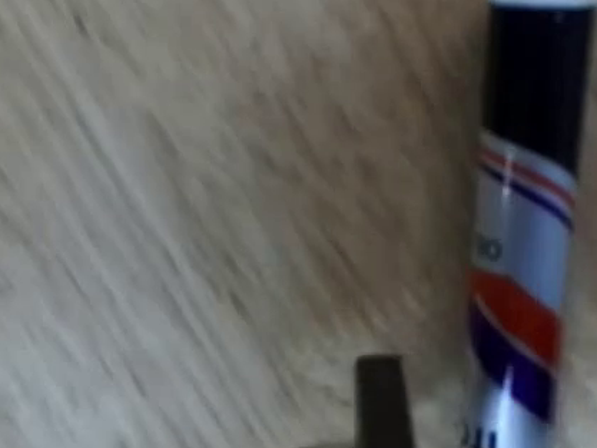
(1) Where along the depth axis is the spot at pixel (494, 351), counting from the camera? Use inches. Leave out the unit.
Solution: 6.7
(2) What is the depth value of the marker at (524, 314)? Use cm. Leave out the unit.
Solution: 16.8
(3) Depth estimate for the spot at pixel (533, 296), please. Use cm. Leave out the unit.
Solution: 16.7
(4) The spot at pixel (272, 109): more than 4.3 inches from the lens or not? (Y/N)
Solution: Y
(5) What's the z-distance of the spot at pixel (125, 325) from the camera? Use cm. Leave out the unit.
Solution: 18.4
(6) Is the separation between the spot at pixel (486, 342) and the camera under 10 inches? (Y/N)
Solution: Y
